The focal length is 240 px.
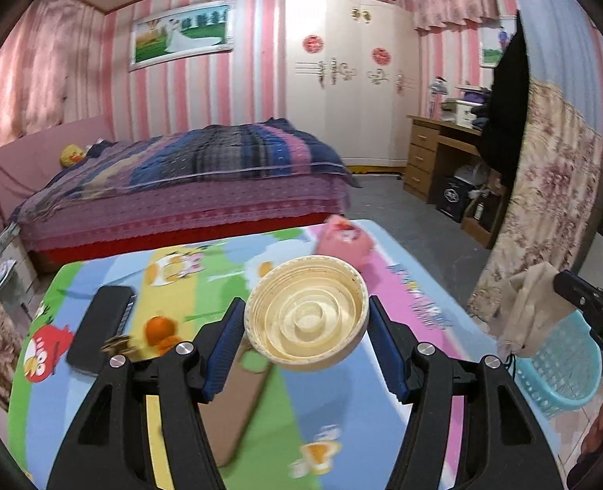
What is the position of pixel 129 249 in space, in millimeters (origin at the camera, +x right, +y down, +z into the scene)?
(-859, 26, 991)

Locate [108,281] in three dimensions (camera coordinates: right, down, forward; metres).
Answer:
(-0.332, 0.063, 0.314)

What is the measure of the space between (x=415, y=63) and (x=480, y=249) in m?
2.232

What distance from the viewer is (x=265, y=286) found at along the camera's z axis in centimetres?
12.1

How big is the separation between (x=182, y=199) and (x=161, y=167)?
19.8 cm

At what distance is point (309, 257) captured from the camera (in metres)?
0.125

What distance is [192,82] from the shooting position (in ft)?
6.984

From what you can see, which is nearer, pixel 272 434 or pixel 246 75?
pixel 272 434

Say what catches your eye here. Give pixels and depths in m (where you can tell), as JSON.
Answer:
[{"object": "black phone", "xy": [103, 328]}, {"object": "cream plastic lid", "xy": [306, 312], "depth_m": 0.108}, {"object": "light-blue mesh basket", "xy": [559, 365]}, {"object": "mask", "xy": [529, 306]}, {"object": "cartoon-print table", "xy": [343, 404], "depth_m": 0.193}]

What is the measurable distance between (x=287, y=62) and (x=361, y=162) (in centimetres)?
132.6

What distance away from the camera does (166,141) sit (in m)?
1.670

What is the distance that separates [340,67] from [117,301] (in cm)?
255.9

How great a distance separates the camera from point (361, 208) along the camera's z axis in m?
1.767

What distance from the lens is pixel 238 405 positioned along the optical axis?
0.187m

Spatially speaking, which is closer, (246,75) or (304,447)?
(304,447)

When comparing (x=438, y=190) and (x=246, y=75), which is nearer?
(x=438, y=190)

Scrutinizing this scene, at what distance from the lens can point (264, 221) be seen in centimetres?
109.1

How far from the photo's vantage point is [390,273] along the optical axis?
35.0 centimetres
